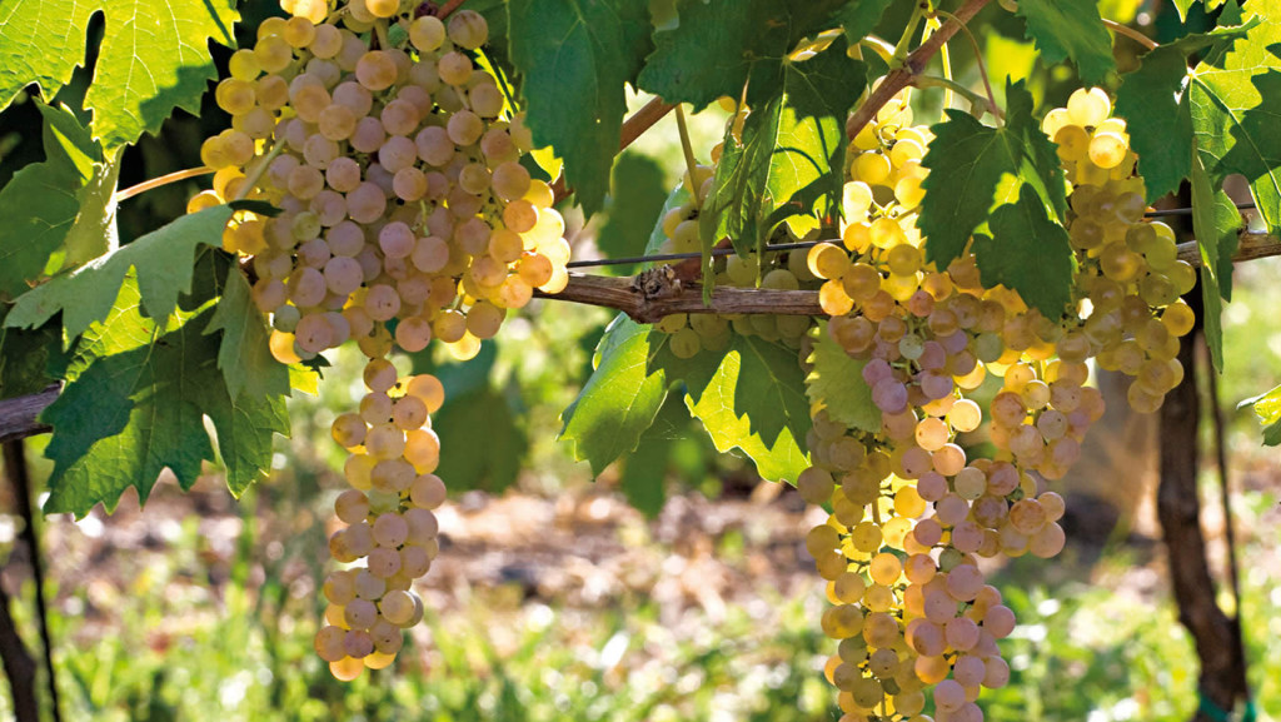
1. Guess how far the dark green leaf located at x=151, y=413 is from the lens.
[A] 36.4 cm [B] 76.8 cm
[B]
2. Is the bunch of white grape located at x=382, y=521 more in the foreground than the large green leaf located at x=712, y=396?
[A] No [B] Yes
[B]
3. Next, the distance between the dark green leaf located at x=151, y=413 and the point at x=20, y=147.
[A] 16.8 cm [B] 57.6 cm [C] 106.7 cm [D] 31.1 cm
[D]
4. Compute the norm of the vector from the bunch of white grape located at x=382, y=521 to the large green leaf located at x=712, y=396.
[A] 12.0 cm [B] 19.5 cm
[B]
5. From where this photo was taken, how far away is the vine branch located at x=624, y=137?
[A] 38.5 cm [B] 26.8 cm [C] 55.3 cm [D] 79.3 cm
[D]
